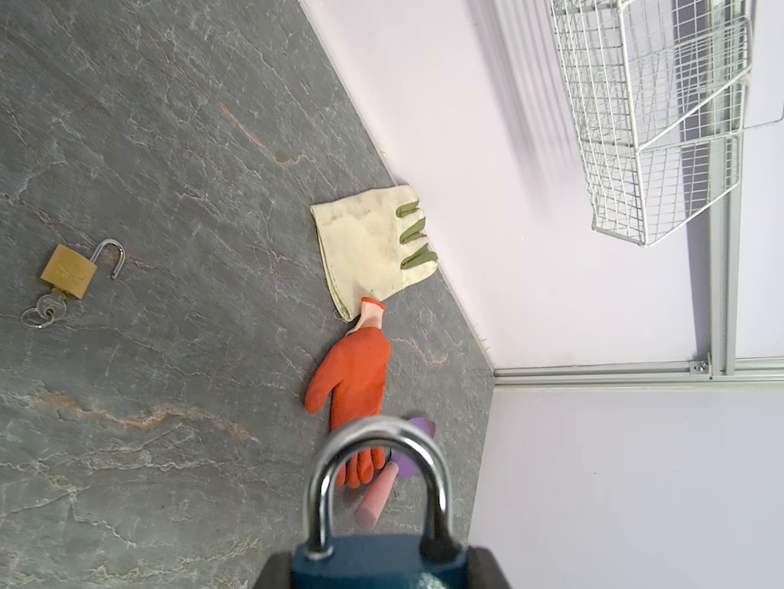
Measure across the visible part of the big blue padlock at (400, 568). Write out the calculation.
Real size: about 3.4 cm
Endpoints: (292, 568), (465, 568)
Size in the image = 465 - 292 = 173 px
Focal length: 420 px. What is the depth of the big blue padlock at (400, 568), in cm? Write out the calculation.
Distance from the camera = focal length * real size / size in the image = 420 * 3.4 / 173 = 8.3 cm
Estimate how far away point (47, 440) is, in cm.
26.0
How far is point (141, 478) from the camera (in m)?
0.304
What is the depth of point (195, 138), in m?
0.359
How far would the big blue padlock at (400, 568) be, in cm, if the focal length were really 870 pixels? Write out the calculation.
Distance from the camera = focal length * real size / size in the image = 870 * 3.4 / 173 = 17.1 cm
